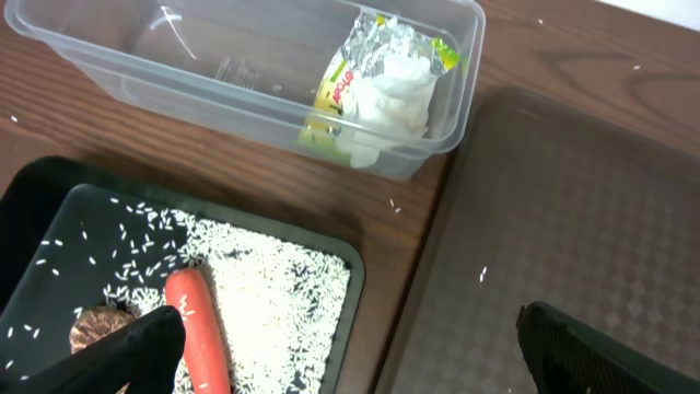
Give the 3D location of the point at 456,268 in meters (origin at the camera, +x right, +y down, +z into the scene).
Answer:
(0.090, 0.061, 0.307)

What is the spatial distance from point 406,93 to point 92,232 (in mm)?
278

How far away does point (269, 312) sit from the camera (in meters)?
0.283

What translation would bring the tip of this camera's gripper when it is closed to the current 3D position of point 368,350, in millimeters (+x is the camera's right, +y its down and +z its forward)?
(13, 89, 190)

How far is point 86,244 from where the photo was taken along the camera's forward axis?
0.940 ft

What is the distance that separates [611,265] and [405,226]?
0.192 meters

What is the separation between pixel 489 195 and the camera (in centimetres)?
32.9

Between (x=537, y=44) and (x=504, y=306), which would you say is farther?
(x=537, y=44)

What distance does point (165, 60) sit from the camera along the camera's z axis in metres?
0.342

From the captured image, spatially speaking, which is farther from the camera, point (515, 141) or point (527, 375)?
point (515, 141)

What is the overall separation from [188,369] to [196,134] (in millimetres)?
197

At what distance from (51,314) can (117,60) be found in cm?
20.0

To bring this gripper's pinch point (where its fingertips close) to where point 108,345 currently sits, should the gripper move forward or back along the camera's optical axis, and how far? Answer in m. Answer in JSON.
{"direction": "back", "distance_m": 0.026}

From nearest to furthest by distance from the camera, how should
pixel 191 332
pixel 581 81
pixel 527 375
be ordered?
pixel 191 332 → pixel 527 375 → pixel 581 81

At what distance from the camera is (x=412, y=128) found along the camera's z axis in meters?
0.280

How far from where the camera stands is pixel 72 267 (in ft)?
0.922

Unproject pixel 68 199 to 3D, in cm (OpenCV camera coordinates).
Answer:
(-23.9, 0.2, 29.5)

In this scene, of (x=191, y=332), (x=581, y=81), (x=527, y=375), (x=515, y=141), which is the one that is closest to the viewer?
(x=191, y=332)

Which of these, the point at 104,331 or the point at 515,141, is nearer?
the point at 104,331

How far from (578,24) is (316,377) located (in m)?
0.455

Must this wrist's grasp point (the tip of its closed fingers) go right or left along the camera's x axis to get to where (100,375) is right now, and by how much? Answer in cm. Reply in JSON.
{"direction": "left", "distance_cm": 4.6}

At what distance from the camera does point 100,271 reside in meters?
0.282

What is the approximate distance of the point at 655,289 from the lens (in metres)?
0.316

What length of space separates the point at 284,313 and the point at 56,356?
0.561ft

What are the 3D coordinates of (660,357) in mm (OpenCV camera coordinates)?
(262, 136, 299)

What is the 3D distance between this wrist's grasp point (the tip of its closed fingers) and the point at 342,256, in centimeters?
20.6

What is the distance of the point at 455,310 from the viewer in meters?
0.297
